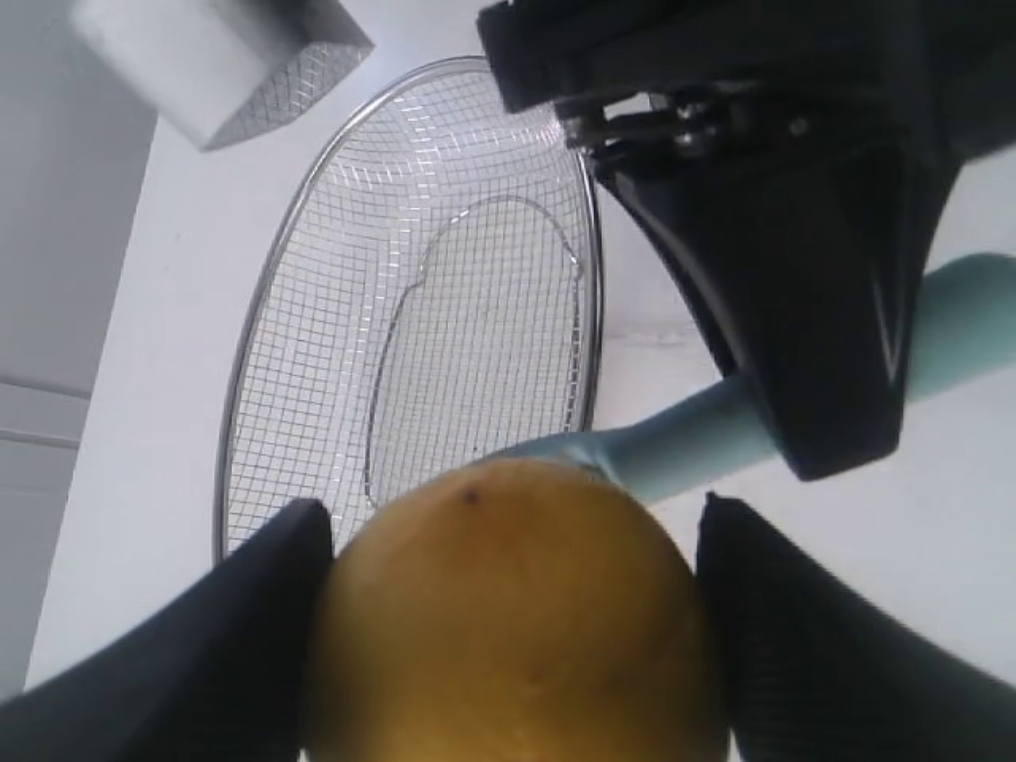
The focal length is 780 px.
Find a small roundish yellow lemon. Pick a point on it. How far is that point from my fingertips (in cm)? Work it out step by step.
Where the fingertips would meet: pixel (516, 553), depth: about 12.0 cm
Small roundish yellow lemon: pixel (513, 618), depth: about 8.7 cm
Ahead = object depth - fingertip depth = 8.7 - 12.0 = -3.3 cm
Right of the fingertips: about -0.1 cm
Down from the fingertips: about -0.2 cm
Total distance = sqrt(ahead^2 + right^2 + down^2) = sqrt((-3.3)^2 + (-0.1)^2 + (-0.2)^2) = 3.3 cm
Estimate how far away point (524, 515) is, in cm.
9.6
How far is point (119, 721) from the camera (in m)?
0.064
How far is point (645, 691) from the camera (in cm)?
8.7
